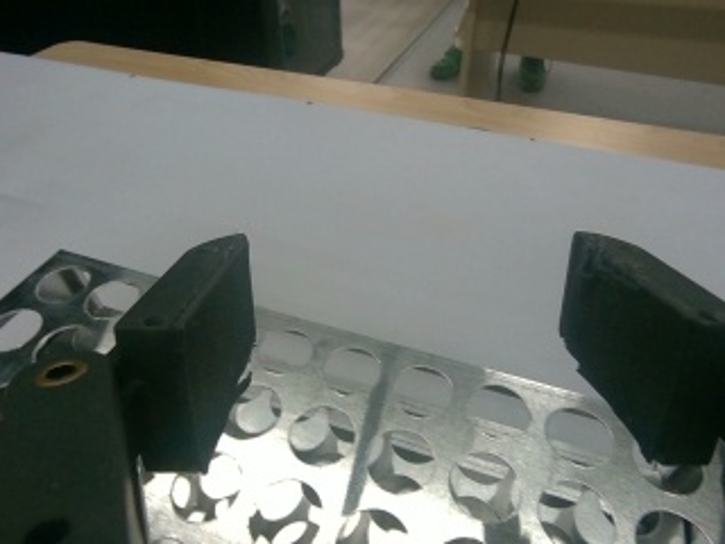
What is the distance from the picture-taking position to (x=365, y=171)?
373 mm

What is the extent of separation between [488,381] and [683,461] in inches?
2.92

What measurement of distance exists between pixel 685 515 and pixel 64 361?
0.144 m

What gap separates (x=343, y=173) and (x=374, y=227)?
0.223 feet

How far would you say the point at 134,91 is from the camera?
475 millimetres

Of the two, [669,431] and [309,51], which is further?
[309,51]

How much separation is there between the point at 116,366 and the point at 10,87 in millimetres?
549

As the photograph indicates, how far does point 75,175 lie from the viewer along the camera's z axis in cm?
37.2

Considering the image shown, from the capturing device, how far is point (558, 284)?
285mm

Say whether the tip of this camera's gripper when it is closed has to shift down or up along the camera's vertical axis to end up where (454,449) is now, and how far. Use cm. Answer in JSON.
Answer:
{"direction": "down", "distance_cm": 4.1}

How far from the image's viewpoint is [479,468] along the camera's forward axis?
13.2cm

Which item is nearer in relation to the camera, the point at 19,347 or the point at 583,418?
the point at 583,418

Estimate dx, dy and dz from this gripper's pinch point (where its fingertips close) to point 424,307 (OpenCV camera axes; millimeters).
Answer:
(23, 11, 162)

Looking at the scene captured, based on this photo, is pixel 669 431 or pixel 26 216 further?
pixel 26 216

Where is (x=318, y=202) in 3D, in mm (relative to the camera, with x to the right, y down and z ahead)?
(-31, -48, 344)

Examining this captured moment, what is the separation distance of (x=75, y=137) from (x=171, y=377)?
0.422 m

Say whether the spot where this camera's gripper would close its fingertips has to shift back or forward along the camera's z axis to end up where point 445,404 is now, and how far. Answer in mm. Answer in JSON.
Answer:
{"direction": "forward", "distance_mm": 35}

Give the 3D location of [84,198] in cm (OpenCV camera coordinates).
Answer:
(-19.6, -5.2, 35.0)

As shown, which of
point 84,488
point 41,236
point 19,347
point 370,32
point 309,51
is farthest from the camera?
point 370,32

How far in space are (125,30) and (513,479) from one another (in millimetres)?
1475

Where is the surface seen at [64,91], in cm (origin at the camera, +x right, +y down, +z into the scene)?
(-28.8, -17.4, 47.8)

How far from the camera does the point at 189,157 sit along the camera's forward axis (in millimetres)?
389

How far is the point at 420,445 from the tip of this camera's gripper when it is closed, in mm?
48

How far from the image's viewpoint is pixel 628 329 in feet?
0.278

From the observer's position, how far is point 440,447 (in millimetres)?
137

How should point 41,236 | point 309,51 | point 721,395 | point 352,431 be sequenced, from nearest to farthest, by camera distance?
point 721,395
point 352,431
point 41,236
point 309,51

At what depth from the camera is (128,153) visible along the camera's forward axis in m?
0.395
